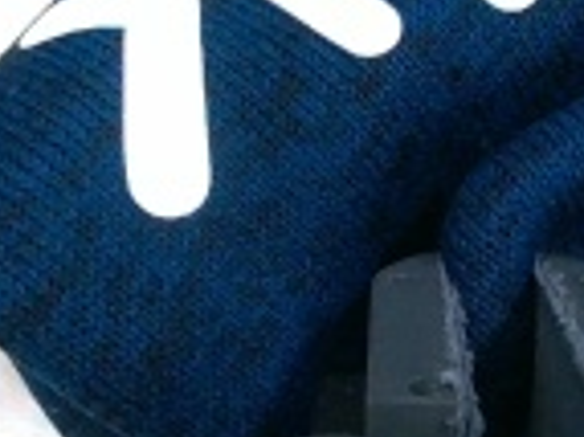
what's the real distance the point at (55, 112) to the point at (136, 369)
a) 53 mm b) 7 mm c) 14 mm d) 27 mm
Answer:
d) 27 mm
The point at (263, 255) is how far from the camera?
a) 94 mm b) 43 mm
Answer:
a) 94 mm
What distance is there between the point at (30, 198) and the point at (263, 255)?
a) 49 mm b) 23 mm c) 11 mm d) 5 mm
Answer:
b) 23 mm
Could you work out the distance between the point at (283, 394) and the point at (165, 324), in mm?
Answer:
15 mm
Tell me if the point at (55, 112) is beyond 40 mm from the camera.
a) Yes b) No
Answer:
a) Yes
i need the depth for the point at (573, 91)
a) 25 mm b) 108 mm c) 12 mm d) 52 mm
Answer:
b) 108 mm
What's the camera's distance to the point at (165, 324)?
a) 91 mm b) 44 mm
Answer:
a) 91 mm
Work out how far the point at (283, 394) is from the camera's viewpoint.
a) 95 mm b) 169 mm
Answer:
a) 95 mm
